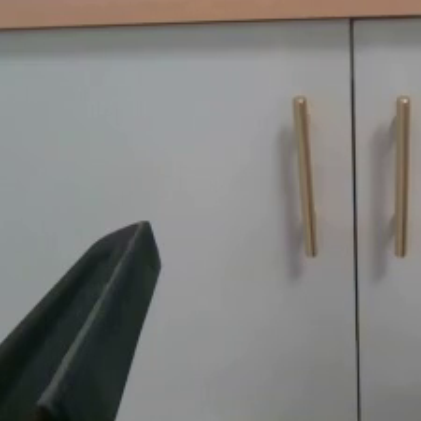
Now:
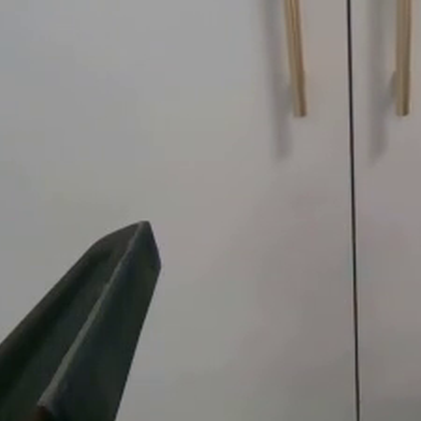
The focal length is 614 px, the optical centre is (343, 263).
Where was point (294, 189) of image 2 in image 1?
[305, 305]
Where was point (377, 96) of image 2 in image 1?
[378, 233]
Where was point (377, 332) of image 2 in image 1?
[378, 417]
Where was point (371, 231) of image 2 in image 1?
[373, 337]
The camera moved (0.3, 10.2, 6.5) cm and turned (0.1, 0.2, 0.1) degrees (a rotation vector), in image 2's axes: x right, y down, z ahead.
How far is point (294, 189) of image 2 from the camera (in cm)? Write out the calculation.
Match in image 1: (305, 305)
Lens distortion: small
Corrected for the turn = (305, 305) rotated by (-0.1, -0.2, -0.1) degrees = (303, 306)
Disparity in y = 306 - 189 = 117 px
Pixels from centre = 306 - 263 = 43 px
Depth = (focal length × move down - pixels from centre × move ahead) / disparity = (614 × 10.2 - 43 × 6.5) / 117 = (6262.8 - 279.5) / 117 = 5983.3 / 117 = 51.1 cm
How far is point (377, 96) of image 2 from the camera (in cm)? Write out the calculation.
Match in image 1: (378, 233)
Lens distortion: small
Corrected for the turn = (378, 233) rotated by (-0.1, -0.2, -0.1) degrees = (376, 234)
Disparity in y = 234 - 96 = 138 px
Pixels from centre = 234 - 263 = -29 px
Depth = (focal length × move down - pixels from centre × move ahead) / disparity = (614 × 10.2 - (-29) × 6.5) / 138 = (6262.8 - (-188.5)) / 138 = 6451.3 / 138 = 46.7 cm
